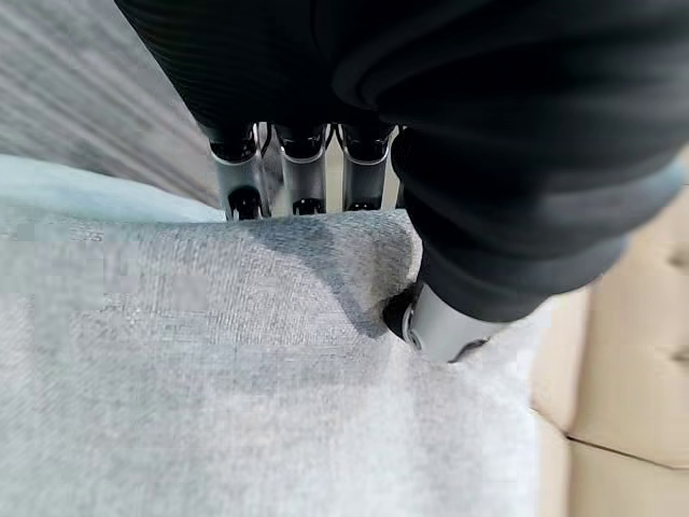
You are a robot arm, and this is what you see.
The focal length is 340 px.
[request] Less than 10 in between the lens and the spot at (412, 257)? (Y/N)
[reply] Y
[request] For the log: distance between the spot at (412, 257) and the spot at (423, 484) in inches? Leave out the unit.
[reply] 3.4
[request] the depth at the spot at (342, 321) in inches? Leave out the unit.
[reply] 4.5
[request] Looking at this photo, what's the depth of the spot at (384, 485) in inches? Leave out the unit.
[reply] 4.8
[request] Is the spot at (347, 332) in excess of 8 in from the lens? (Y/N)
[reply] N
[request] Determine the distance from the spot at (440, 373) to the spot at (342, 321). In inches, please. Leave out the unit.
[reply] 2.0
